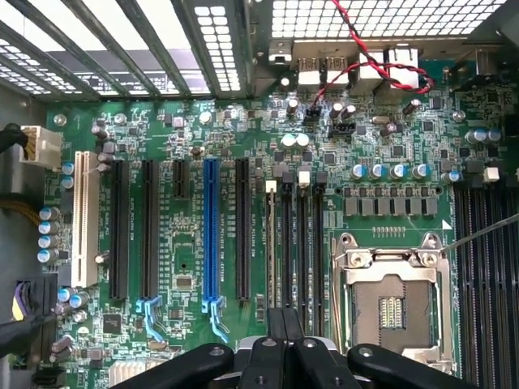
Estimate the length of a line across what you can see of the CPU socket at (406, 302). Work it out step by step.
True size ≈ 7.7 cm
Edges: (332, 302), (450, 302)
Size in the image = 450 - 332 = 118 px
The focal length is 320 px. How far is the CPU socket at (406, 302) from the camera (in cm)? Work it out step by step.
Distance from the camera = focal length × true size / size in the image = 320 × 7.7 / 118 = 20.9 cm
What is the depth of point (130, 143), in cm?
21.7
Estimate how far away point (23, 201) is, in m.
0.203
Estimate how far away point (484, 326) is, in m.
0.202
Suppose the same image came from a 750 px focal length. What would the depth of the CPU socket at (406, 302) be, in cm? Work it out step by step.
Distance from the camera = focal length × true size / size in the image = 750 × 7.7 / 118 = 48.9 cm
